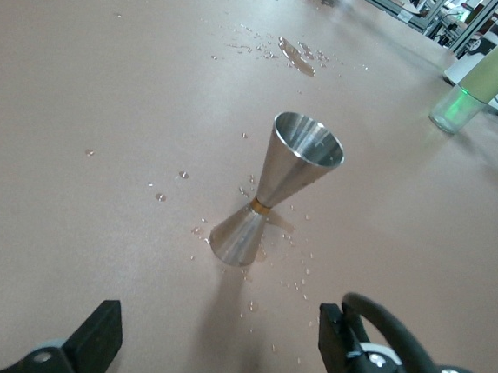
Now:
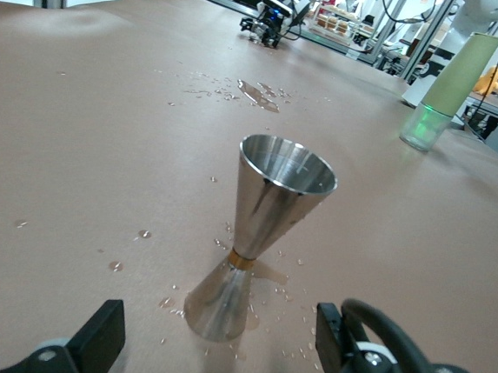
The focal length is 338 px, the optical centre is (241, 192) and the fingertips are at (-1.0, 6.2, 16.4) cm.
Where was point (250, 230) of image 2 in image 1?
[271, 185]
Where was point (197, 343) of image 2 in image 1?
[217, 264]
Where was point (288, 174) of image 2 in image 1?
[308, 146]
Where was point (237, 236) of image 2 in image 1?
[260, 187]
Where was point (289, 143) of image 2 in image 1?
[313, 121]
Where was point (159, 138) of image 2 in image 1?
[201, 91]
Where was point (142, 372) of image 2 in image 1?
[176, 276]
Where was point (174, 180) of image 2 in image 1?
[210, 131]
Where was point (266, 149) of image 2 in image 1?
[294, 124]
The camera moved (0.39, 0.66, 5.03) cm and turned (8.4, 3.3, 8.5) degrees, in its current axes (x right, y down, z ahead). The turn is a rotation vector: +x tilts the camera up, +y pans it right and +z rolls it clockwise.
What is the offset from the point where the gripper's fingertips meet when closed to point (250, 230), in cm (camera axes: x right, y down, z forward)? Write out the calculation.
Match in image 1: (271, 185)
Lens distortion: small
With the camera's turn undone = (271, 185) rotated by (-8.4, -3.3, -8.5) degrees = (254, 232)
Disparity in x = 254 - 250 = 4 px, too small to triangulate
Estimated depth ≈ 16.0 cm
Right of the camera = (x - centre x) × depth / focal length = (250 - 241) × 16.0 / 338 = 0.4 cm
Down from the camera = (y - centre y) × depth / focal length = (230 - 192) × 16.0 / 338 = 1.8 cm
From the fingertips = (right, down, depth) - fingertips = (0.4, 1.8, 16.0) - (-1.0, 6.2, 16.4) = (1.4, -4.4, -0.4) cm
Would the fingertips close on that exact spot? no
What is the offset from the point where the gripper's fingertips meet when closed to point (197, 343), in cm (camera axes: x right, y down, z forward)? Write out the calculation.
Match in image 1: (217, 264)
Lens distortion: small, but the parallax is too slight for a reliable depth
Estimated depth ≈ 19.6 cm
Right of the camera = (x - centre x) × depth / focal length = (197 - 241) × 19.6 / 338 = -2.6 cm
Down from the camera = (y - centre y) × depth / focal length = (343 - 192) × 19.6 / 338 = 8.8 cm
From the fingertips = (right, down, depth) - fingertips = (-2.6, 8.8, 19.6) - (-1.0, 6.2, 16.4) = (-1.6, 2.6, 3.2) cm
Would the fingertips close on that exact spot? no
